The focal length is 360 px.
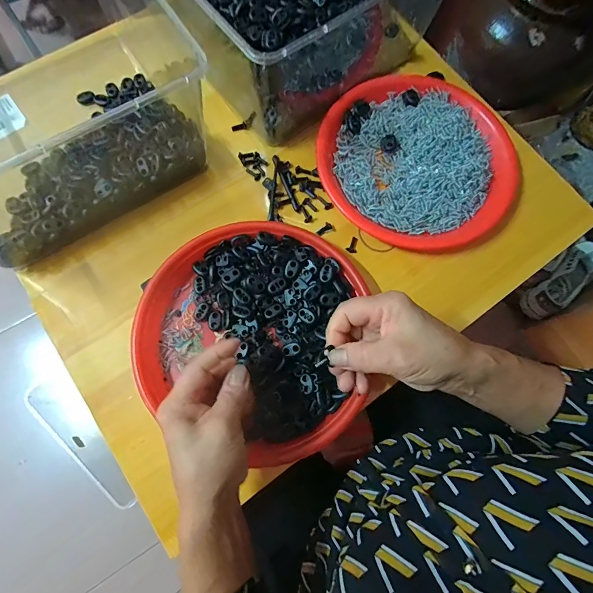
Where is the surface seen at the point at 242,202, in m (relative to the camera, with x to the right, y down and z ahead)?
(-0.065, -0.112, 0.432)

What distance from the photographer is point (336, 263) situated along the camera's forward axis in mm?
378

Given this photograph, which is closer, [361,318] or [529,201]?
[361,318]

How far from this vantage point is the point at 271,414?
0.346 meters

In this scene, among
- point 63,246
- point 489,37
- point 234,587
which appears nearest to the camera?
point 234,587

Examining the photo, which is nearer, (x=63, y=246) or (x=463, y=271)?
(x=63, y=246)

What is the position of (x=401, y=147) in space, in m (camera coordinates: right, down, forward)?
(0.127, -0.179, 0.437)

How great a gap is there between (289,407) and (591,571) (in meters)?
0.230

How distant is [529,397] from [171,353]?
328 millimetres

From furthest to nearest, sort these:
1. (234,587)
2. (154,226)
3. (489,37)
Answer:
(489,37), (154,226), (234,587)

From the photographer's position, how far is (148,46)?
1.555ft

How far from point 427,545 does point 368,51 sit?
51.3 centimetres

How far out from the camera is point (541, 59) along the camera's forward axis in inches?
34.27

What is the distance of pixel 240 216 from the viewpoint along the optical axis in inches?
16.95

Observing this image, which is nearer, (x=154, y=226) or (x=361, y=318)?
(x=361, y=318)

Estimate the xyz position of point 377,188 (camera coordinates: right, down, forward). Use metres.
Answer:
(0.095, -0.127, 0.427)

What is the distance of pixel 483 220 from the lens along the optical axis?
0.423m

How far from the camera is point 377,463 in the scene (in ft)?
1.240

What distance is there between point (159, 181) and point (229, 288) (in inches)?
5.50

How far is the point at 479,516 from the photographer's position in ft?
0.747

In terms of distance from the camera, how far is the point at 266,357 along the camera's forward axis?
1.176 feet

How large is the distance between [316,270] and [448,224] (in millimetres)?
167

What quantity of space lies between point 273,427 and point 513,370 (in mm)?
213
